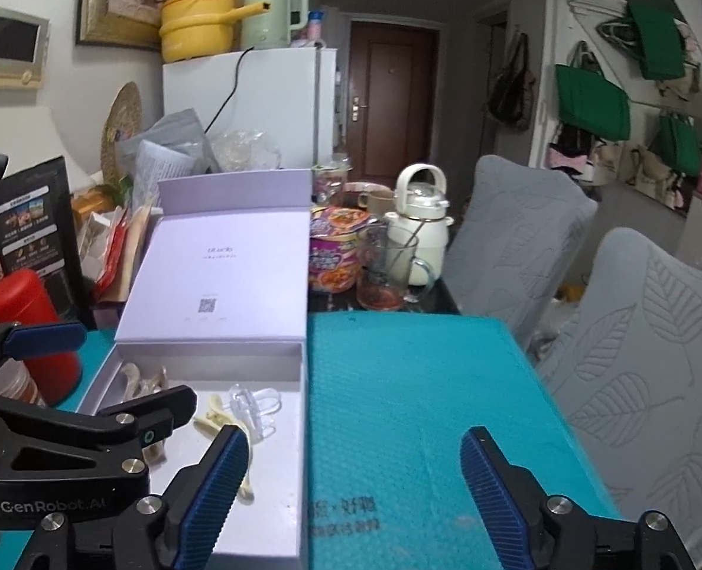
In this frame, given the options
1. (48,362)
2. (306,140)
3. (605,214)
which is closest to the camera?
(48,362)

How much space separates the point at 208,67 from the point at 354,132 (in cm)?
303.1

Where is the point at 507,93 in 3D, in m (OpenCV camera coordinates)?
(0.913, -1.174, 1.812)

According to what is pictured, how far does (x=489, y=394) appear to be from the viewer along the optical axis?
1.209 feet

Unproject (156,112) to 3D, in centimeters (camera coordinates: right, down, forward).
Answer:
(-61.7, -57.6, 95.8)

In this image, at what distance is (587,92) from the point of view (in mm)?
1309

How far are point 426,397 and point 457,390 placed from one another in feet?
0.126

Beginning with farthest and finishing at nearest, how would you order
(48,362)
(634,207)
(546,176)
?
(634,207), (546,176), (48,362)

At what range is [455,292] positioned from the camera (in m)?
0.886

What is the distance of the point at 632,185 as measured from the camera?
168.6 cm

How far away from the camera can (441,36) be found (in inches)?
119.45

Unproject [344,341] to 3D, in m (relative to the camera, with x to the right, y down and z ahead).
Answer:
(-0.008, 0.068, 0.439)

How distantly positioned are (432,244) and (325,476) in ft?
1.259

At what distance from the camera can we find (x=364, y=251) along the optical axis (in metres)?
0.509

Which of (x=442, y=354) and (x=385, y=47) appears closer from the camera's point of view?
(x=442, y=354)

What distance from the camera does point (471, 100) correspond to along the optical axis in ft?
9.315

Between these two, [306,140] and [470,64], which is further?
[470,64]

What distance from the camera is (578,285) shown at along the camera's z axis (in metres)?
1.834

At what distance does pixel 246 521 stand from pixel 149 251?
362 millimetres

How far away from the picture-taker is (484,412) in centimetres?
34.8

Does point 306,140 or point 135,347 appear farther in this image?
point 306,140

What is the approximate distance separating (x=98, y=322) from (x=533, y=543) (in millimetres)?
557

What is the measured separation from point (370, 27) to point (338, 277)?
3700 mm
